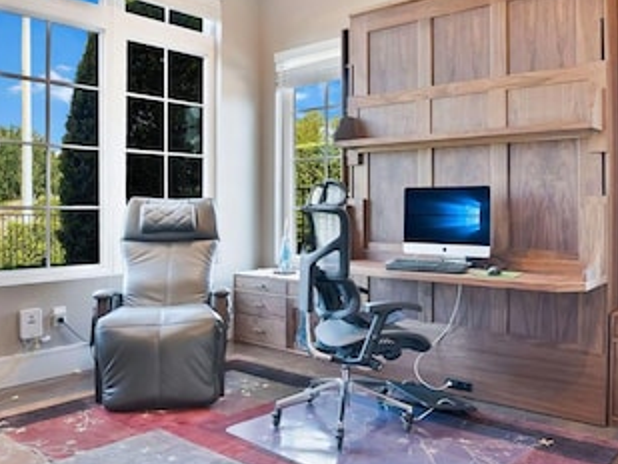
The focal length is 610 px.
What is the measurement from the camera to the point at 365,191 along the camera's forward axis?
4.23 m

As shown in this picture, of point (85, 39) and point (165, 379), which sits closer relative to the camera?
point (165, 379)

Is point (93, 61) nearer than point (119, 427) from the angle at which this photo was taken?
No

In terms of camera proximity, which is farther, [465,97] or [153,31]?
[153,31]

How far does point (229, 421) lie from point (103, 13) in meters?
2.90

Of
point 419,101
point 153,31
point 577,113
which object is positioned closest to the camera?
point 577,113

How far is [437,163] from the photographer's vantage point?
3.87 meters

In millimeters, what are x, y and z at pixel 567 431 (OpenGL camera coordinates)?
(1332, -1020, -3109)

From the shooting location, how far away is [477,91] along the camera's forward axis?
3577mm

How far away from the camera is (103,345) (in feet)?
11.3

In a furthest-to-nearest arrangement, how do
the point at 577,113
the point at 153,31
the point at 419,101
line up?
the point at 153,31 → the point at 419,101 → the point at 577,113

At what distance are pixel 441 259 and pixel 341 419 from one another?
1.15 metres

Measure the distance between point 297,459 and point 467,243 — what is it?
1.57 metres

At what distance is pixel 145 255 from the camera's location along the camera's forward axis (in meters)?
4.04

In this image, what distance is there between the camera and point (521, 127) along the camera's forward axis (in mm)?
3359

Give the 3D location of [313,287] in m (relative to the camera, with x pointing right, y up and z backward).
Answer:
(0.03, -0.29, -3.23)

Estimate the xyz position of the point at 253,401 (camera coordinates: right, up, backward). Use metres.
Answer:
(-0.32, -0.98, -3.59)

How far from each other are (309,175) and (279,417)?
251cm

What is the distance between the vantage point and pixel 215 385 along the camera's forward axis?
3499 millimetres

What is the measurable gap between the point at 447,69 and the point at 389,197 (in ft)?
3.04

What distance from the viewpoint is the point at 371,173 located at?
421 cm

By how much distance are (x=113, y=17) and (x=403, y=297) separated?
9.24 feet

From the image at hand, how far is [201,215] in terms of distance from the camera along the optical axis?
4.15 metres
